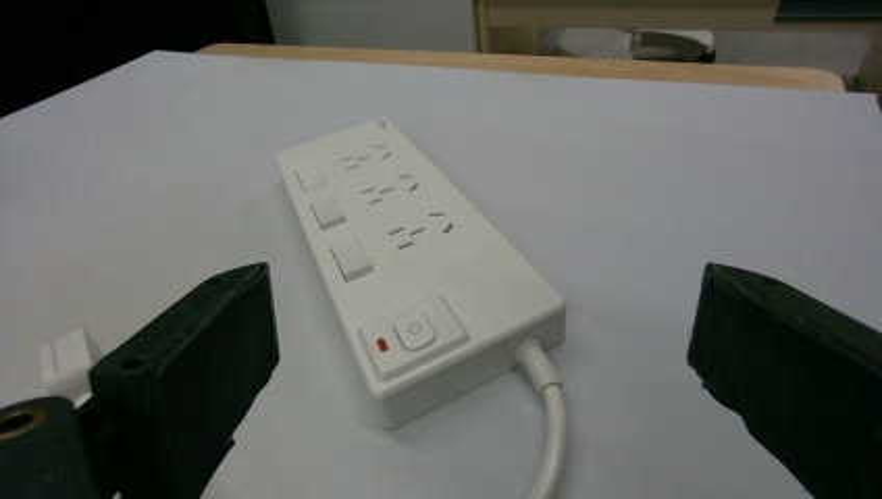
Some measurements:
- Tell me the width of the power strip at (446, 300) in the real world. I need it in millimeters. Format: JSON
- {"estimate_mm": 84}
